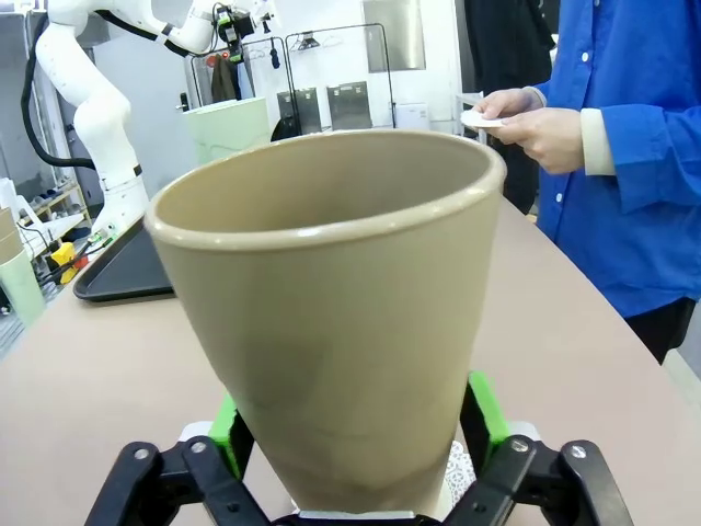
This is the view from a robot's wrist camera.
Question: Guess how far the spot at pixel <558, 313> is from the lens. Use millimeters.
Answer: I'd estimate 272 mm.

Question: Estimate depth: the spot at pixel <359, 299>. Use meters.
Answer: The spot at pixel <359, 299> sits about 0.062 m away.

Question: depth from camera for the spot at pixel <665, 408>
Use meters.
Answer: About 0.176 m.

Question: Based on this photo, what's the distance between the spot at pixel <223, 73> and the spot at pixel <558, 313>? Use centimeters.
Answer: Straight line: 412.0 cm.

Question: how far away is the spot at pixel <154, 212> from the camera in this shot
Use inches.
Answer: Its depth is about 3.1 in.

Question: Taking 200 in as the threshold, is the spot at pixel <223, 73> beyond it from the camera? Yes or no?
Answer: no

